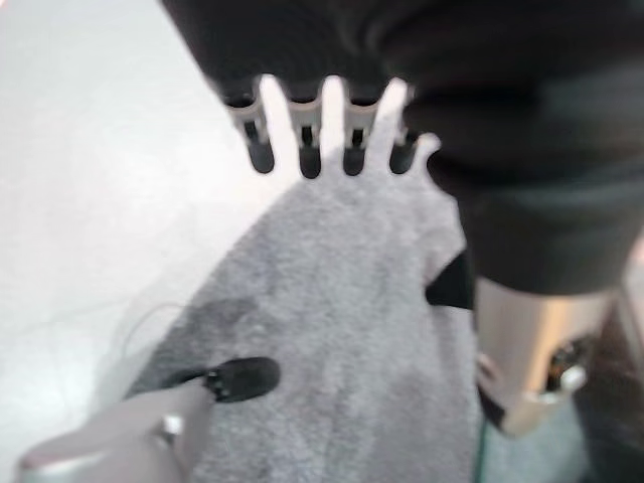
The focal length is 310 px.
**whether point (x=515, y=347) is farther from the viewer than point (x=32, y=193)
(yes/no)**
no

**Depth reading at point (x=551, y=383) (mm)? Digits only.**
63

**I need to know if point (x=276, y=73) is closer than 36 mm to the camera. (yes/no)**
no

